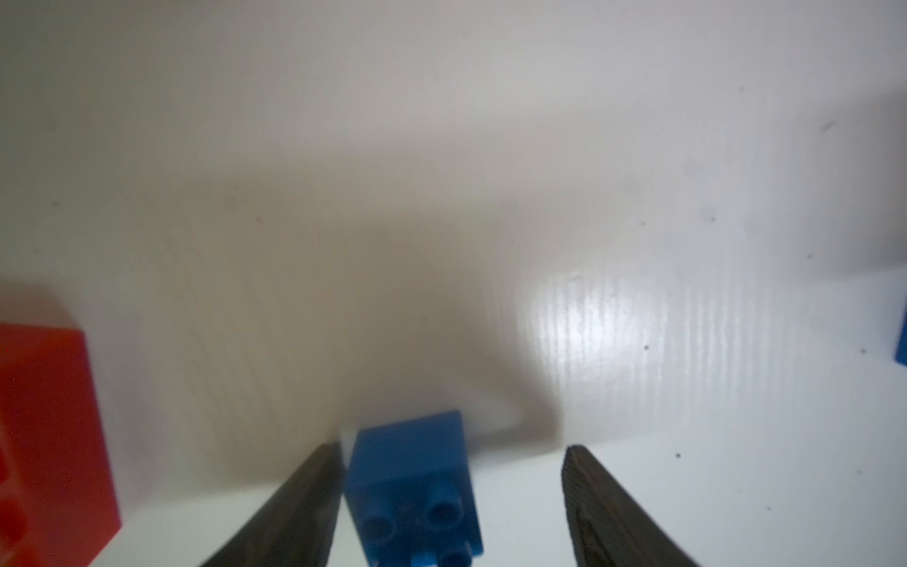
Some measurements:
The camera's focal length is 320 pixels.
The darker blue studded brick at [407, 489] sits 21 millimeters from the gripper's fingertips.
